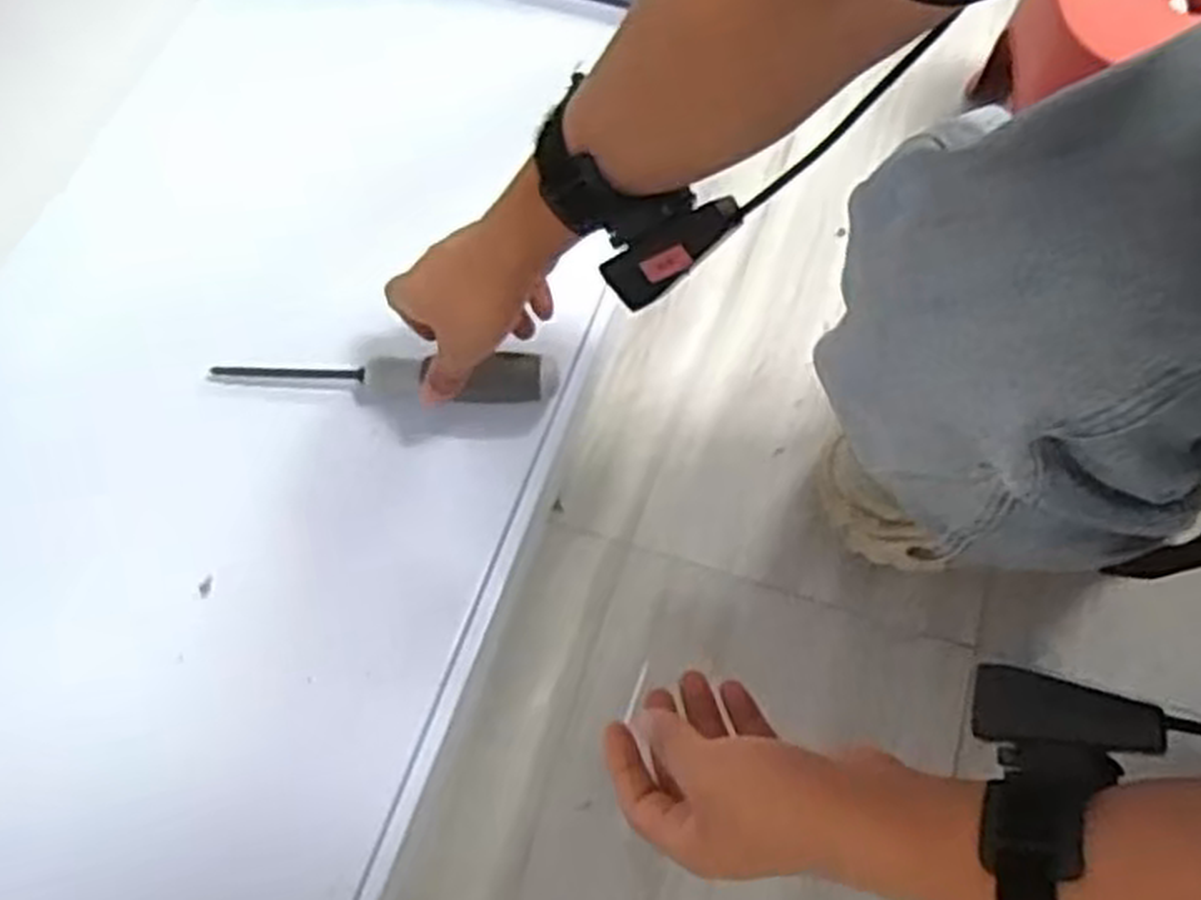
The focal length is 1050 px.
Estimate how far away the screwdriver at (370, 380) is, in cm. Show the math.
Opposite edges: (206, 378), (551, 378)
Actual size across the line of sight ≈ 20.9 cm
Size in the image = 551 - 206 = 345 px
Distance = focal length * actual size / size in the image = 1050 * 20.9 / 345 = 63.6 cm
